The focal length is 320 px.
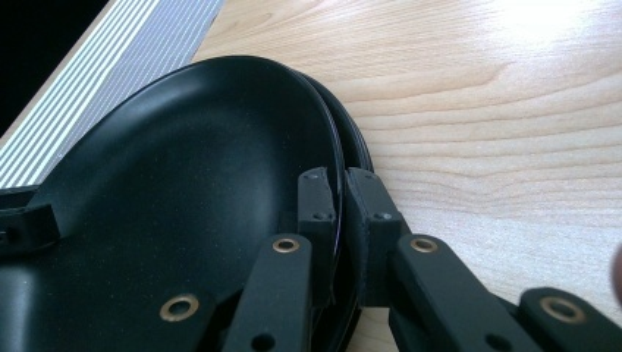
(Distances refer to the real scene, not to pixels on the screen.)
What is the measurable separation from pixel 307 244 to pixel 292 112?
4.07 inches

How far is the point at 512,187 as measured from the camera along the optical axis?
0.132 meters

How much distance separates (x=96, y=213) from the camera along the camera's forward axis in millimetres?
200

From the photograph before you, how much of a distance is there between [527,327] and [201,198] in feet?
0.531

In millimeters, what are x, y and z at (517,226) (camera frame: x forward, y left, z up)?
(124, -81, -20)

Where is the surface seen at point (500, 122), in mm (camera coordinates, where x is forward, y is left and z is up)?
(148, -89, 25)

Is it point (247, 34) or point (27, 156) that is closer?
point (247, 34)

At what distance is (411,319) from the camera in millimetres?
67

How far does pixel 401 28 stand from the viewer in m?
0.207

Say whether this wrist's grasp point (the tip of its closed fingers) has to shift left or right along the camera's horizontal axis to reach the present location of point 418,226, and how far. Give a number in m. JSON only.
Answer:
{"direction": "right", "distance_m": 0.039}

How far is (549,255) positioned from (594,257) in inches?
0.50

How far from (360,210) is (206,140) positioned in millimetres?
143

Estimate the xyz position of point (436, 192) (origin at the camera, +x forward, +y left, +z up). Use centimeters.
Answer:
(14.5, -5.7, -0.8)

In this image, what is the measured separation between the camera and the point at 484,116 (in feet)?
0.499

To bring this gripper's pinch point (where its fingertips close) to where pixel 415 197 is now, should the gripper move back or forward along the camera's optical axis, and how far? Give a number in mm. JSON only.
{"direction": "forward", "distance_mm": 35}

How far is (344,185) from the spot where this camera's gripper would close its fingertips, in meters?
0.013

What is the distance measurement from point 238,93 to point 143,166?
80 millimetres

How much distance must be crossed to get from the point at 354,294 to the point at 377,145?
9.8cm

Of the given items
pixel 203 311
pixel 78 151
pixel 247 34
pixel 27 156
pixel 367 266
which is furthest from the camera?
pixel 27 156

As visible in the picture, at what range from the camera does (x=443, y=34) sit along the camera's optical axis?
18.8 centimetres

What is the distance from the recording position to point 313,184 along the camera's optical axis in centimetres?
9.5

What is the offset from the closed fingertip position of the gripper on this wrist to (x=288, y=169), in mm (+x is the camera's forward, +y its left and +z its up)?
(48, 20, 10)

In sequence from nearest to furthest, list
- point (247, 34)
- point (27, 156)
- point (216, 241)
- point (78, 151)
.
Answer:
point (216, 241) < point (78, 151) < point (247, 34) < point (27, 156)

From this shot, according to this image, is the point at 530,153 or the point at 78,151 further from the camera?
the point at 78,151

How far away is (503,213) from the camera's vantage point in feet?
0.422

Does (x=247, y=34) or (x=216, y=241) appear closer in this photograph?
(x=216, y=241)

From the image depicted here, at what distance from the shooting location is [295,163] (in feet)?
0.513
